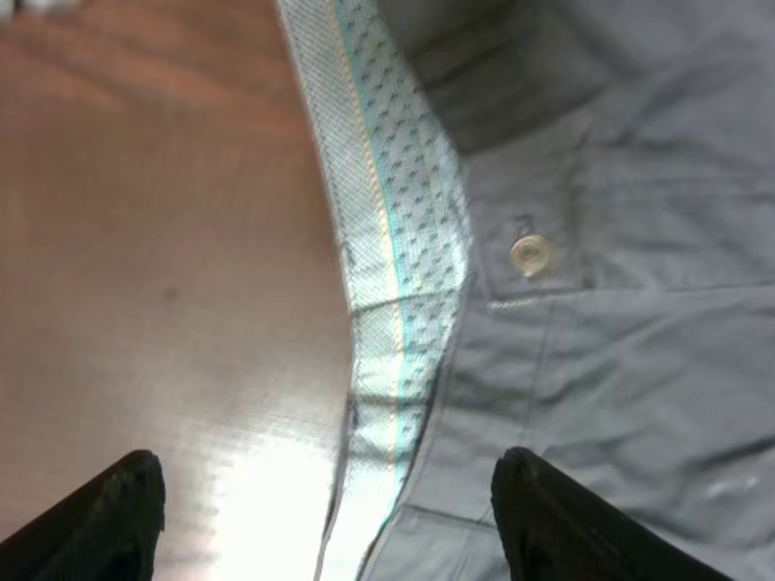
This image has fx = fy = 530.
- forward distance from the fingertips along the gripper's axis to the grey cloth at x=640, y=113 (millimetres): 146
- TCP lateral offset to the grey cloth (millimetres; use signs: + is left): -124
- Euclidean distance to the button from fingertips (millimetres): 146
